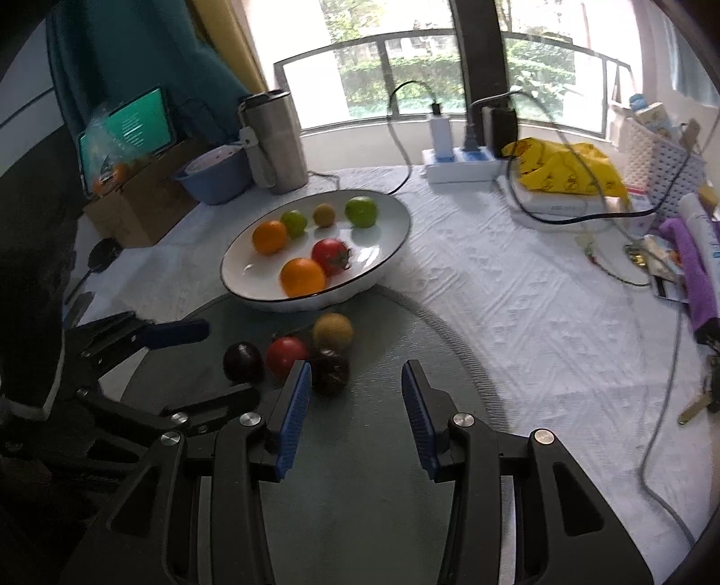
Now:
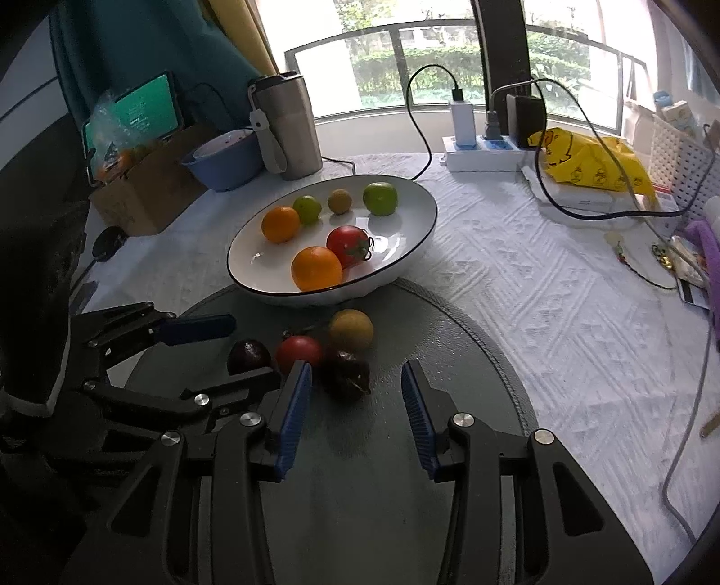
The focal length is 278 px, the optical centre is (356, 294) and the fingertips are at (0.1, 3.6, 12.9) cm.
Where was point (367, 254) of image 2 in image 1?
[347, 263]
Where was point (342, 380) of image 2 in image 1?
[326, 378]
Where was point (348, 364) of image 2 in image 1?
[331, 363]
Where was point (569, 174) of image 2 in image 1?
[540, 182]
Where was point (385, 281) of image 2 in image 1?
[364, 287]
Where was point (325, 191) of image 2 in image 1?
[310, 205]
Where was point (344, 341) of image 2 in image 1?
[327, 342]
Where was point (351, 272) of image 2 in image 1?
[333, 280]
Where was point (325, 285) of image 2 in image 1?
[309, 292]
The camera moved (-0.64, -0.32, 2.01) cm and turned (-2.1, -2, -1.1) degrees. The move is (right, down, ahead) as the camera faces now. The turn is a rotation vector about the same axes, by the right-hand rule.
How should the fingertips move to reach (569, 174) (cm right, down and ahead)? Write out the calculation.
Same point in image 1: (540, 182)
Lens distortion: too large to triangulate
Depth by eye ~ 18.8 cm
Right of the camera ~ 20.3 cm
Down from the camera ~ -11.4 cm
From the fingertips = (right, down, depth) - fingertips = (20.3, -11.4, 18.8) - (0.1, 3.6, 12.9) = (20.2, -15.0, 5.9) cm
Would the fingertips close on that exact spot? no
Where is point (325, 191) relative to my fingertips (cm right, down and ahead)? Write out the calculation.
Same point in image 1: (310, 205)
Lens distortion: small
With the camera's turn undone = (310, 205) rotated by (2.1, 2, 1.1) degrees = (321, 193)
Parallax in x = 321 - 325 = -4 px, too small to triangulate
Depth by eye ~ 28.1 cm
Right of the camera ~ -3.3 cm
Down from the camera ~ -11.0 cm
From the fingertips = (right, down, depth) - fingertips = (-3.3, -11.0, 28.1) - (0.1, 3.6, 12.9) = (-3.4, -14.6, 15.2) cm
Would the fingertips close on that exact spot? no
